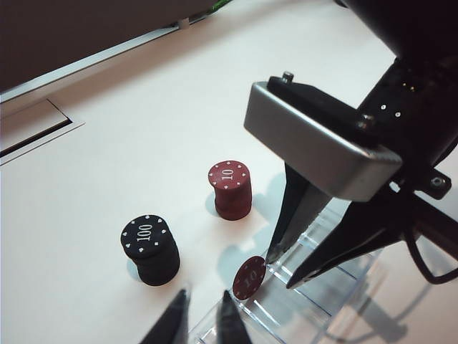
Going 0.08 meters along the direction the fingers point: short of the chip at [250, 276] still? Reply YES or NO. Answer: YES
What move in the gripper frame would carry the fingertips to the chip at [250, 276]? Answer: Measured from the fingertips in gripper coordinates, the chip at [250, 276] lies 21 millimeters right, 125 millimeters down and 129 millimeters forward.
